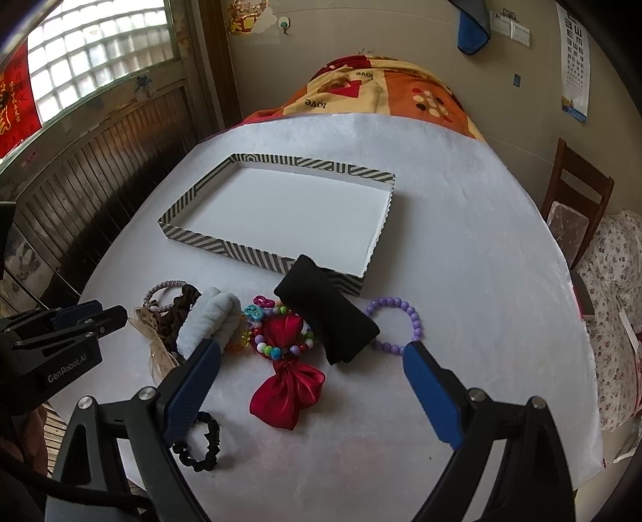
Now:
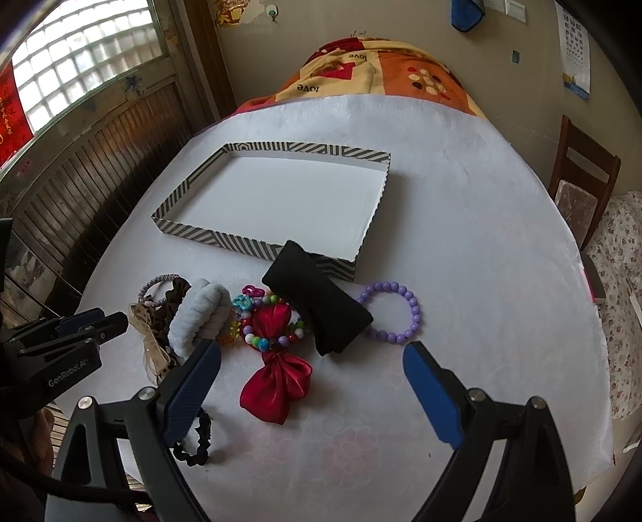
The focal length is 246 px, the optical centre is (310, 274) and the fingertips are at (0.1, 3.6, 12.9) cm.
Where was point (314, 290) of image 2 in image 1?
[326, 302]
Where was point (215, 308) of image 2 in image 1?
[226, 316]
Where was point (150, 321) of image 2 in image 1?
[157, 326]
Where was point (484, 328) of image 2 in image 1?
[482, 341]
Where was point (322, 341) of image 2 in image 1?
[333, 351]
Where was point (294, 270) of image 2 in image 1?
[307, 283]
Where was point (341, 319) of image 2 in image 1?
[351, 331]
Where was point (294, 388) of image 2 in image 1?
[305, 395]
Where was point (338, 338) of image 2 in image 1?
[350, 348]
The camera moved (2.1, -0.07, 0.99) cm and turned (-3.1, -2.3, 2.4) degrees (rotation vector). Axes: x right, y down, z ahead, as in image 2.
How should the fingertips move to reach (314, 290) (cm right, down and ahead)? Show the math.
In image 1: (326, 302)
Lens distortion: small
Without the rotation = (326, 302) rotated by (3.1, 2.3, -2.4) degrees = (337, 288)
Disparity in x = 337 - 314 = 23 px
Pixels from centre = 337 - 310 = 27 px
Depth = (focal length * move right - pixels from centre * move ahead) / disparity = (246 * 2.1 - 27 * 0.99) / 23 = (516.6 - 26.73) / 23 = 489.87 / 23 = 21.3 cm
Right of the camera = (x - centre x) * depth / focal length = (314 - 310) * 21.3 / 246 = 0.3 cm
Down from the camera = (y - centre y) * depth / focal length = (290 - 274) * 21.3 / 246 = 1.4 cm
From the fingertips = (right, down, depth) - fingertips = (0.3, 1.4, 21.3) - (0.1, 3.6, 12.9) = (0.2, -2.2, 8.4) cm
Between the fingers? no
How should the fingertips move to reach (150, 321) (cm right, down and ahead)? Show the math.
In image 1: (157, 326)
Lens distortion: too large to triangulate
Depth ~ 24.2 cm
Right of the camera ~ -18.8 cm
Down from the camera ~ 5.6 cm
From the fingertips = (right, down, depth) - fingertips = (-18.8, 5.6, 24.2) - (0.1, 3.6, 12.9) = (-18.9, 2.0, 11.3) cm
Between the fingers? no
